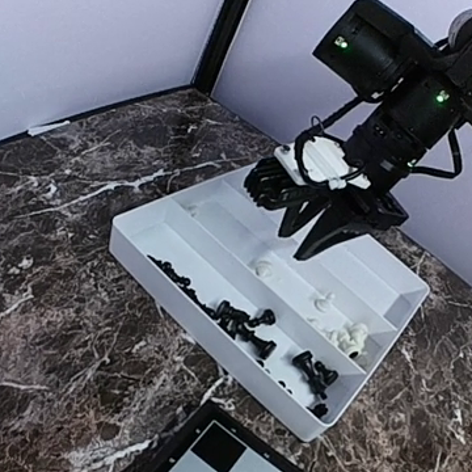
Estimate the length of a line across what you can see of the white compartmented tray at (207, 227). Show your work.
Actual span ≈ 26.8 cm
Opposite edges: (180, 191), (374, 372)
Span in pixels = √((374 - 180)² + (372 - 191)²) = 265 px
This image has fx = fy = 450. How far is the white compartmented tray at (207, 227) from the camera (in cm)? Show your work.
Distance = focal length · actual span / span in pixels = 450 · 26.8 / 265 = 45.5 cm
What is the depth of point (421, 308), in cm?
54.9
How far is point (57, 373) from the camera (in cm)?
31.3
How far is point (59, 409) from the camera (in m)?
0.296
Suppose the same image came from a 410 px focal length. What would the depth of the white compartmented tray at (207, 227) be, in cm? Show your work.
Distance = focal length · actual span / span in pixels = 410 · 26.8 / 265 = 41.5 cm
